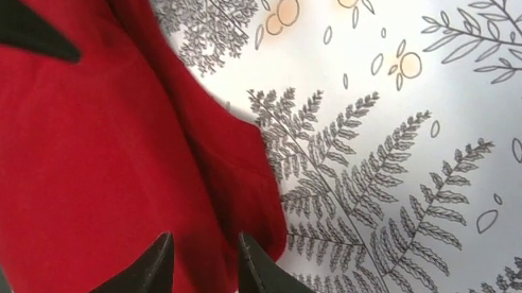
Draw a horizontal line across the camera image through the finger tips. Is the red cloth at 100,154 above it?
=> yes
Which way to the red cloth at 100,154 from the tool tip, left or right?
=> left
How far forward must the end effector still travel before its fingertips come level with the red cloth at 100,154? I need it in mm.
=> 75
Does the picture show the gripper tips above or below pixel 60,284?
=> above
